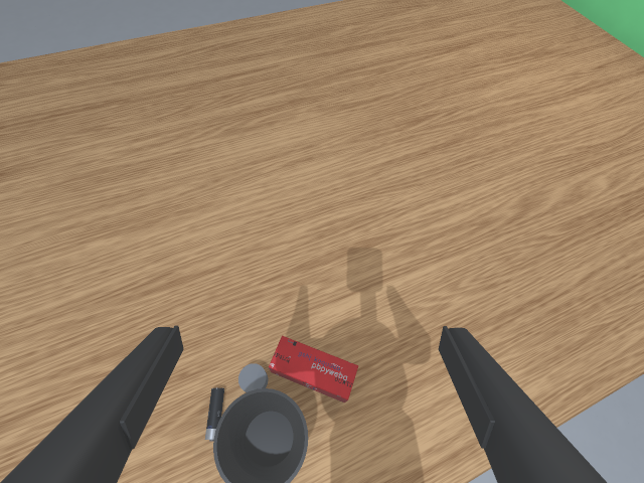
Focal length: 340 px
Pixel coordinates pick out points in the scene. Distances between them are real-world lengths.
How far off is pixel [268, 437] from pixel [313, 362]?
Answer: About 0.09 meters.
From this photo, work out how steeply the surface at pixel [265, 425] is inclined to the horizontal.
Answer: About 0 deg.
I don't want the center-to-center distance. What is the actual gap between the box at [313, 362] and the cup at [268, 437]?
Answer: About 0.03 meters.
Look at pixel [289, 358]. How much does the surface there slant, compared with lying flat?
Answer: About 0 deg.
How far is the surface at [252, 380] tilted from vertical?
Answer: About 90 deg.
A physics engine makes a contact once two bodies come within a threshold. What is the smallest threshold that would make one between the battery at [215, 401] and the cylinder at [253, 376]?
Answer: About 0.02 meters.
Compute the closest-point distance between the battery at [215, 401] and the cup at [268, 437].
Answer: About 0.02 meters.
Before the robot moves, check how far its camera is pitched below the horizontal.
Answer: About 60 deg.
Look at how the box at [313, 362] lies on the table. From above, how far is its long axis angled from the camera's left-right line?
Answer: About 20 deg.
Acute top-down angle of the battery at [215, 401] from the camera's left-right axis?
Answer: About 89 deg.
